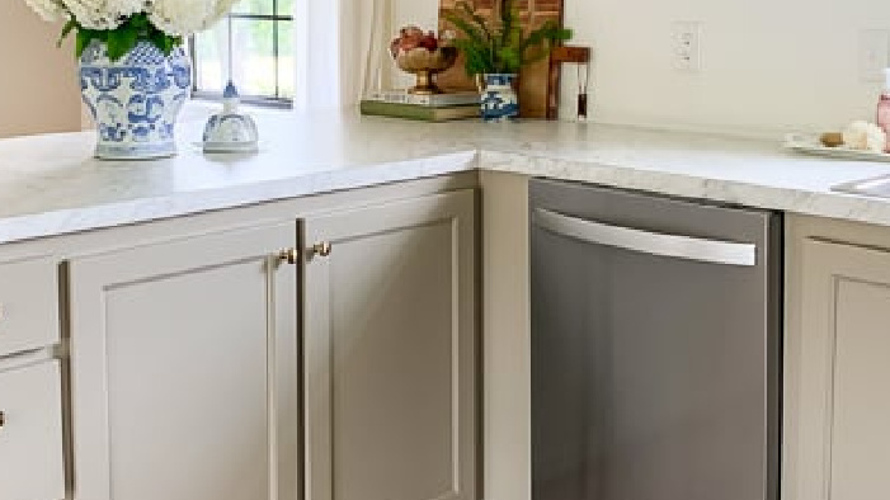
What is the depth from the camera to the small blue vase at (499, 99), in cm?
342.6
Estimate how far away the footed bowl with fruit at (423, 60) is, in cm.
352.7
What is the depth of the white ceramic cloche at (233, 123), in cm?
281.6
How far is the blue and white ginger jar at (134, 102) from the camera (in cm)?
268.4
